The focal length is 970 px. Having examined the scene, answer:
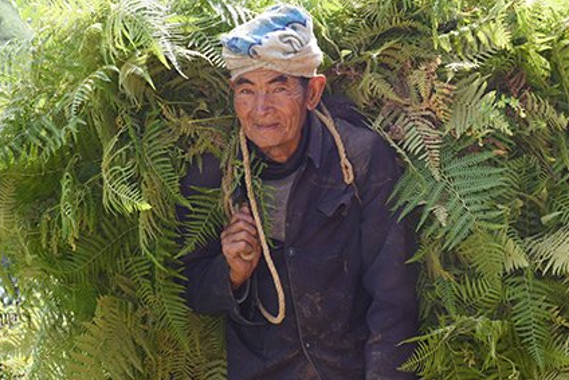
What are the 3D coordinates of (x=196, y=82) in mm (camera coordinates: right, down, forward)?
(-256, -313, 2842)

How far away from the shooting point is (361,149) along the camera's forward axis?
2691 millimetres

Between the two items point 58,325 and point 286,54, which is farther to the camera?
point 58,325

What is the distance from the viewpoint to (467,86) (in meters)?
2.63

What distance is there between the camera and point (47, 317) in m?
3.07

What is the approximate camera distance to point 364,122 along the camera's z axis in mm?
2781

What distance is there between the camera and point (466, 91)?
103 inches

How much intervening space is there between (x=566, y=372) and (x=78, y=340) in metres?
1.39

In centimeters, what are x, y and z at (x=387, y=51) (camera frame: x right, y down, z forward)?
(29, -39, 275)

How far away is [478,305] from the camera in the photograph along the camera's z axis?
102 inches

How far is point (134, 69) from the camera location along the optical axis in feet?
8.43

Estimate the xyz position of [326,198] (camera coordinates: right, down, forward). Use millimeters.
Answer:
(118, 22, 2693)

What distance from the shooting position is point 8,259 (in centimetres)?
296

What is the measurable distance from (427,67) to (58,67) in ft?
3.39

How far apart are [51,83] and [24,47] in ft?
0.52

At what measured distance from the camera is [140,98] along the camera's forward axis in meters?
2.74

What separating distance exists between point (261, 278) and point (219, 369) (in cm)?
39

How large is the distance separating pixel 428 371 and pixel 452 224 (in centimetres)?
41

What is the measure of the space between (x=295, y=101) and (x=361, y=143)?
0.22 metres
